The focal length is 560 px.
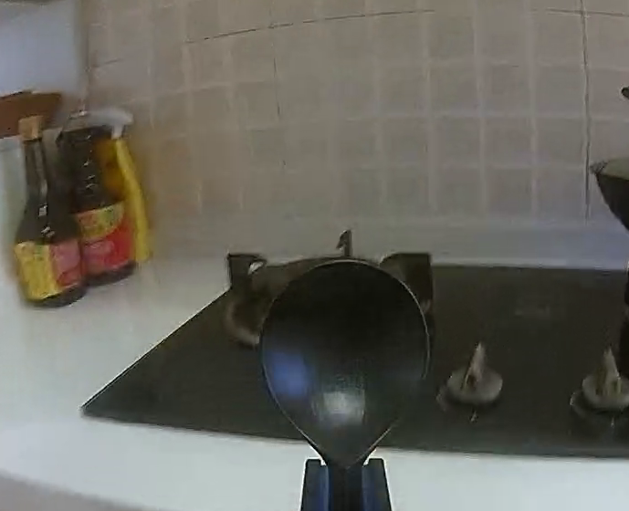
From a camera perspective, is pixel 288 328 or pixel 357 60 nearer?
pixel 288 328

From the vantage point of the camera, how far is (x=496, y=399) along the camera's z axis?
1.254ft

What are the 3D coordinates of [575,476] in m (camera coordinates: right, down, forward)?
(0.160, 0.132, 0.298)

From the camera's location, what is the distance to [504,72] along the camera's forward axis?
74.3cm

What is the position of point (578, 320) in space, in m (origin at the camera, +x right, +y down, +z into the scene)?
(0.266, 0.060, 0.522)

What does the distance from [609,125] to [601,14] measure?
0.543ft

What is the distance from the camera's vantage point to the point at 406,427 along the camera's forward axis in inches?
14.64

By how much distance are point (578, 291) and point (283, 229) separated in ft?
1.555

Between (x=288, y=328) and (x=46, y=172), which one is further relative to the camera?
(x=46, y=172)

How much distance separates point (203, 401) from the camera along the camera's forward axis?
1.443ft

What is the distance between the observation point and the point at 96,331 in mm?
637

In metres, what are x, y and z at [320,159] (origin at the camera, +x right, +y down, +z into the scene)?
(0.009, -0.149, 0.858)

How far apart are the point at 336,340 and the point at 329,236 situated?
0.765 m

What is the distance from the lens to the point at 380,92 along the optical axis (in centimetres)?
80.6

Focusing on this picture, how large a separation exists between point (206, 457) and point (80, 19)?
2.825 feet

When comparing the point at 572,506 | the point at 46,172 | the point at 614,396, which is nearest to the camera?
the point at 572,506

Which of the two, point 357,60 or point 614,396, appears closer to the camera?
point 614,396

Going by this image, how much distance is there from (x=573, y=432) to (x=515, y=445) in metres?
0.046

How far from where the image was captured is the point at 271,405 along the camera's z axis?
422mm

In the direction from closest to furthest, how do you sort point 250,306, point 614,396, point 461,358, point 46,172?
point 614,396 → point 461,358 → point 250,306 → point 46,172

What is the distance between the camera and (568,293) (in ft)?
1.966

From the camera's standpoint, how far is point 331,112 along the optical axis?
2.737 feet

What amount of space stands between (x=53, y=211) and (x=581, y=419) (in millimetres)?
712
